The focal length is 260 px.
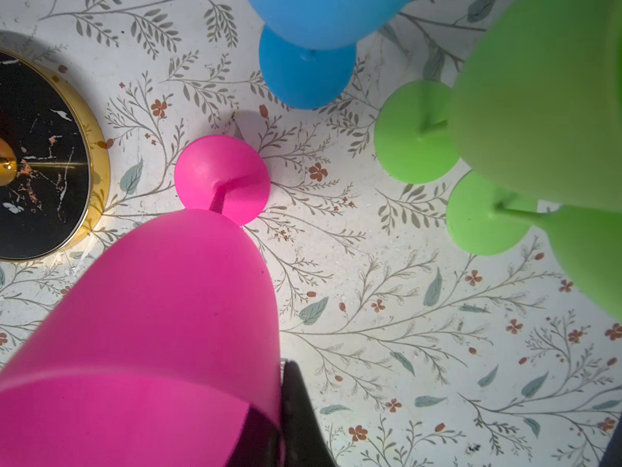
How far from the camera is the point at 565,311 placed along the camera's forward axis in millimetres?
269

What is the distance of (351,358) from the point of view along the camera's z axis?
0.261m

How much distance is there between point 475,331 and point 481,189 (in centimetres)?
12.5

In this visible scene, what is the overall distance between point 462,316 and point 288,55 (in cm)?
26.3

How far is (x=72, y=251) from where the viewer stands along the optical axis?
0.212 m

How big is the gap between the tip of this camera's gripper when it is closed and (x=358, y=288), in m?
0.161

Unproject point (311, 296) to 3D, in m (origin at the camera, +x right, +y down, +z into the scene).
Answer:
(-0.001, 0.054, 0.244)

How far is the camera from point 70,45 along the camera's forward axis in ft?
0.594

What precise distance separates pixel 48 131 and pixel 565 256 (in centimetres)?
34.0

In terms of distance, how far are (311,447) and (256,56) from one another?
22.6cm

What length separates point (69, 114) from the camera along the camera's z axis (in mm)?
174

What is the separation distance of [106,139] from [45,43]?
7.9 cm

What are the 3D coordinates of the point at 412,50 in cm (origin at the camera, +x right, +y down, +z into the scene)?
(7.7, -13.3, 20.9)

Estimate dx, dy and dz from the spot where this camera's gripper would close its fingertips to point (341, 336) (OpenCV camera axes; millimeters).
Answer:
(40, 43, 161)

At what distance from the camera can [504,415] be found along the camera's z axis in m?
0.288

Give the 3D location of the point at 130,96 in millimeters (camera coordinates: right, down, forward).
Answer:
(-145, -104, 193)

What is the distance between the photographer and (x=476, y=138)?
0.110m

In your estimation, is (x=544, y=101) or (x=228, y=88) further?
(x=228, y=88)

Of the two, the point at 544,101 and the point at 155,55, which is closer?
the point at 544,101

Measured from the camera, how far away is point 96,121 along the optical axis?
0.194 metres

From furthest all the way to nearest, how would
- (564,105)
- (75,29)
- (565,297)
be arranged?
(565,297), (75,29), (564,105)

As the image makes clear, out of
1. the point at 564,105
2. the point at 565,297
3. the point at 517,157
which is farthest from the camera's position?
the point at 565,297

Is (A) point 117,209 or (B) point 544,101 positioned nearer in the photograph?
(B) point 544,101

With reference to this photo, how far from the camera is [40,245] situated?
19.1 cm

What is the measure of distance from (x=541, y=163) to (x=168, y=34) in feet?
0.788

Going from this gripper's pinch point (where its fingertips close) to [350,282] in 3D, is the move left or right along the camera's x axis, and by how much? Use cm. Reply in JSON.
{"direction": "right", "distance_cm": 4.6}

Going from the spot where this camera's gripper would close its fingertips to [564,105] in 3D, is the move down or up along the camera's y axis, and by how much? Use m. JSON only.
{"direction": "up", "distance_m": 0.078}
